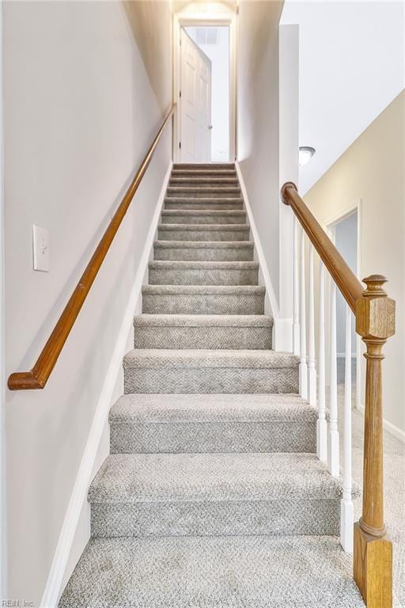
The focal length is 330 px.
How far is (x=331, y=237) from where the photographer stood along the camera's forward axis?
3.68 meters

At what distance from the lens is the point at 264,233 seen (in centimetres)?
223

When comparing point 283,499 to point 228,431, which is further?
point 228,431

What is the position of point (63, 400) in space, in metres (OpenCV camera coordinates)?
(-0.44, 0.31, 1.03)

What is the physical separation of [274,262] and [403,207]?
1229mm

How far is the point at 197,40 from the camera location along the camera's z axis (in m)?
5.69

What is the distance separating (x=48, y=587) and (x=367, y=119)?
3.50 m

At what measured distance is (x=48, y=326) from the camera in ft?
3.02

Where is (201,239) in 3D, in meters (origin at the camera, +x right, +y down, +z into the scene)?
(-0.01, -0.55, 2.75)

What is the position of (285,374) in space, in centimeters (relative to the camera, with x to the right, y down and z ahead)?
(41, 35, 162)

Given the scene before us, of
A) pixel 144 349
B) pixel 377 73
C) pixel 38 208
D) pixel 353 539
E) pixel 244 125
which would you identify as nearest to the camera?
pixel 38 208

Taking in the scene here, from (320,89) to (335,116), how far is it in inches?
15.5

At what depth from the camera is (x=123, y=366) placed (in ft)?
5.30

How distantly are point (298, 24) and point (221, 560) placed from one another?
252 cm

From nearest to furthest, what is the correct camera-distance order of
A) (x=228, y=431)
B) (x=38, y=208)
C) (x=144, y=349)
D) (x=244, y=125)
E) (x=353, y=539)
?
(x=38, y=208) < (x=353, y=539) < (x=228, y=431) < (x=144, y=349) < (x=244, y=125)

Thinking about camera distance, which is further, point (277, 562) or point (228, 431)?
point (228, 431)

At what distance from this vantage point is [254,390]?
1619mm

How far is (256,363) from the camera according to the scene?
1.61m

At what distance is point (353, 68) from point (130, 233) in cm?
189

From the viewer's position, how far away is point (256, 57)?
248 centimetres

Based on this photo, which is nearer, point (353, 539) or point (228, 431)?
point (353, 539)

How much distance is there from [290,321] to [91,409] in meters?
1.09

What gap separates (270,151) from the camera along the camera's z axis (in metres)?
2.04
